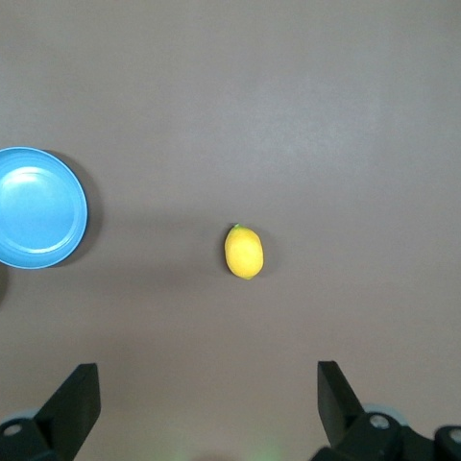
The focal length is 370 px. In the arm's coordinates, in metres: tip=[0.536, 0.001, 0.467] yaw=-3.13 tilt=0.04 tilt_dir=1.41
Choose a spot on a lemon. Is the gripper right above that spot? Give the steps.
Lemon: pixel (243, 244)
Where the gripper would land: (226, 223)
Gap right in the picture ≈ 0.027 m
Gap up in the picture ≈ -0.024 m
Picture right, in the arm's axes = (cos(yaw), sin(yaw)) = (cos(-3.13), sin(-3.13)) = (-1.000, -0.012)
Picture up, in the arm's axes = (-sin(yaw), cos(yaw)) = (0.012, -1.000)
Move = gap right · picture right + gap up · picture up = 0.027 · (-1.000, -0.012) + (-0.024) · (0.012, -1.000) = (-0.027, 0.024) m
Target = tip + move = (0.536, 0.001) + (-0.027, 0.024) = (0.509, 0.025) m
Distance to move = √((-0.027)² + 0.024²) = 0.036 m
Lined up (within 0.02 m)? 0.036 ≥ 0.02, so no
